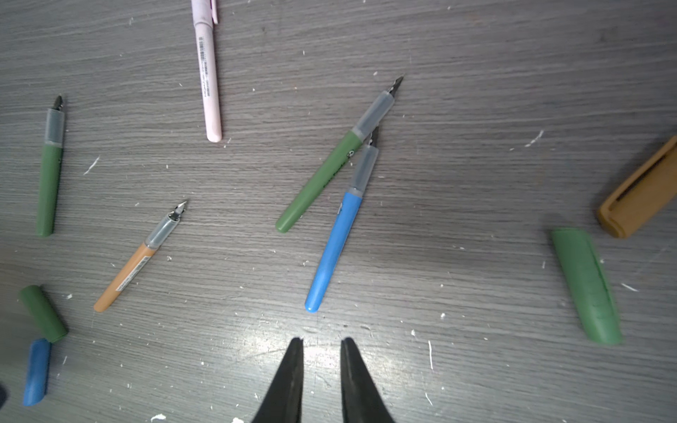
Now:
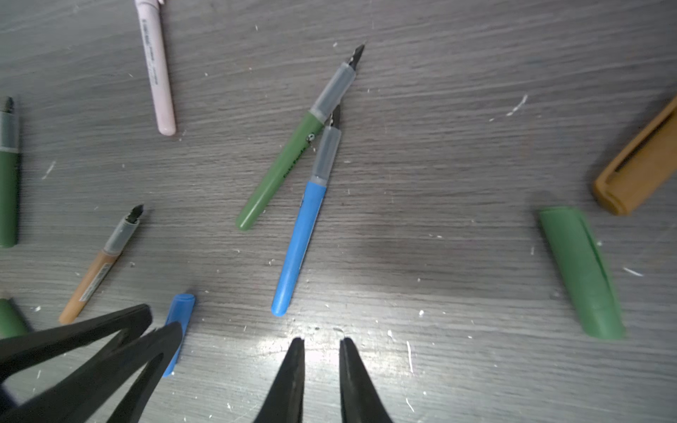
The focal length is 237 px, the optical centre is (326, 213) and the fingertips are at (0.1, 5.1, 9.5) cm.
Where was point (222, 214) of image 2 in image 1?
[261, 217]
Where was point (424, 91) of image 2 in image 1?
[453, 120]
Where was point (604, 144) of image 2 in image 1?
[607, 176]
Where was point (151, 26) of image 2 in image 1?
[207, 43]
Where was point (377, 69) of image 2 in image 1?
[412, 98]
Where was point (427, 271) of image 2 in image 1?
[449, 278]
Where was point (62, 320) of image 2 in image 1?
[96, 308]
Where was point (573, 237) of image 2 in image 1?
[580, 254]
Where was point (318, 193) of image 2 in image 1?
[355, 203]
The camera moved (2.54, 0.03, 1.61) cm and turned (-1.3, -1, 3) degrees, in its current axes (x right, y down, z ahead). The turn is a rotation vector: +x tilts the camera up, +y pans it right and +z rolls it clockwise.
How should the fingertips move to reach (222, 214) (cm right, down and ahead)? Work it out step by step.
Match in image 1: (261, 217)
Lens distortion: small
Corrected for the turn = (261, 217) rotated by (1.3, 1, -3) degrees = (266, 215)
Shift in x = 266 - 222 = 44 px
Pixels from centre = 266 - 326 = -60 px
Depth = (focal length · move right - pixels from centre · move ahead) / shift = (237 · 2.54 - (-60) · 1.61) / 44 = (601.98 - (-96.6)) / 44 = 698.58 / 44 = 15.9 cm
Right of the camera = (x - centre x) · depth / focal length = (222 - 326) · 15.9 / 237 = -7.0 cm
Down from the camera = (y - centre y) · depth / focal length = (214 - 213) · 15.9 / 237 = 0.1 cm
Offset = (right, down, depth) - fingertips = (-7.0, 0.1, 15.9) - (0.1, 5.1, 9.5) = (-7.1, -5.0, 6.4) cm
Would the fingertips close on that exact spot? no
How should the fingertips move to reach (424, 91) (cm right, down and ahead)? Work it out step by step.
Match in image 1: (453, 120)
Lens distortion: small
Corrected for the turn = (453, 120) rotated by (1.3, 1, -3) degrees = (454, 106)
Shift in x = 454 - 424 = 30 px
Pixels from centre = 454 - 326 = 128 px
Depth = (focal length · move right - pixels from centre · move ahead) / shift = (237 · 2.54 - 128 · 1.61) / 30 = (601.98 - 206.08) / 30 = 395.9 / 30 = 13.2 cm
Right of the camera ≈ 5.5 cm
Down from the camera ≈ -6.3 cm
Offset = (right, down, depth) - fingertips = (5.5, -6.3, 13.2) - (0.1, 5.1, 9.5) = (5.4, -11.4, 3.7) cm
Would the fingertips close on that exact spot? no
